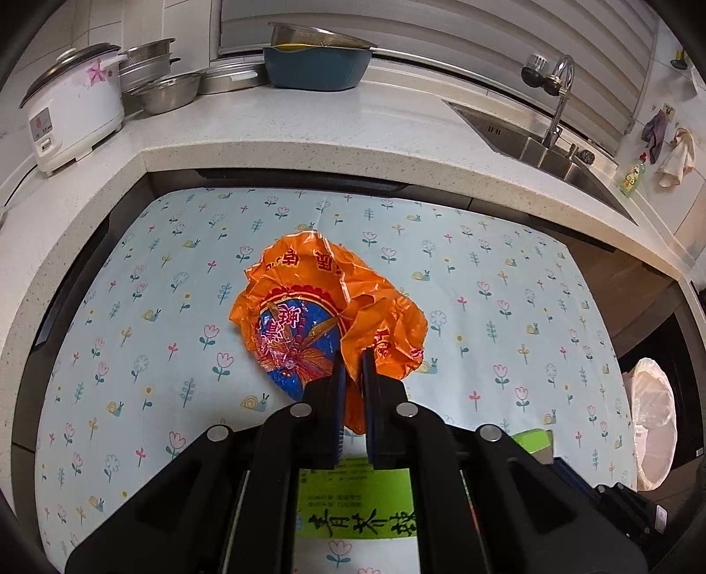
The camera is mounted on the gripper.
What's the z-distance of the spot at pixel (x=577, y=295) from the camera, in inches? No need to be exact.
About 11 in.
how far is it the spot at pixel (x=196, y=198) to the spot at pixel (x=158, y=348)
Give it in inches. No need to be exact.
About 9 in.
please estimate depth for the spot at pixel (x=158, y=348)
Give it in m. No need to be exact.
About 0.19 m.
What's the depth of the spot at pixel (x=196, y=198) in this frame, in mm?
About 319 mm.
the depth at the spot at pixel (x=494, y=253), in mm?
About 309 mm.
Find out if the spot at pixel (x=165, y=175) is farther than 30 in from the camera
No.
